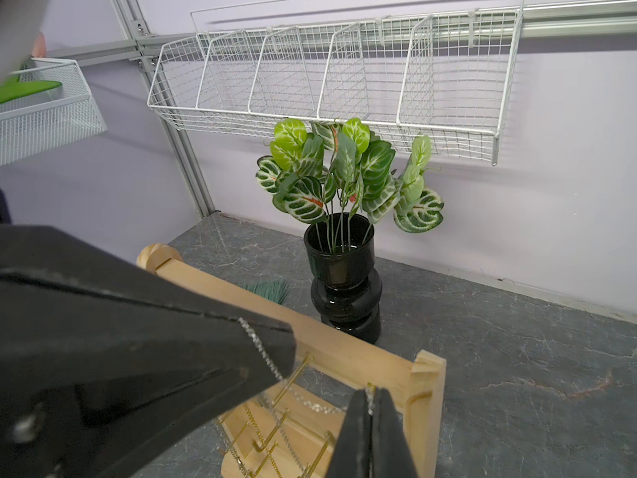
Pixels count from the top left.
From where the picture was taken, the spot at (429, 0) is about 397 millimeters away.
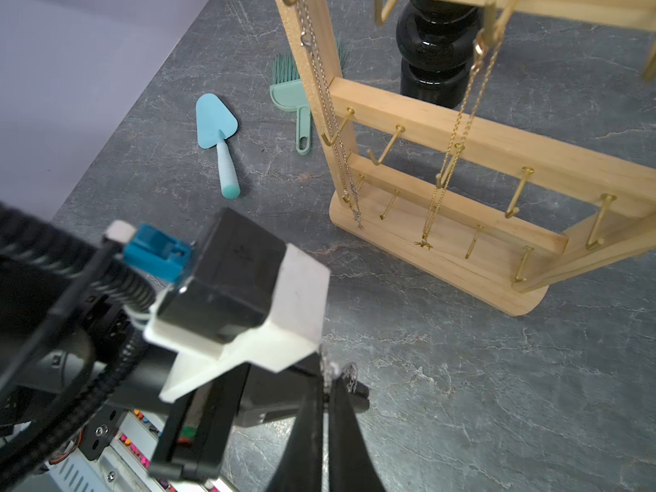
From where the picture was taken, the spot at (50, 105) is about 456 millimeters away.
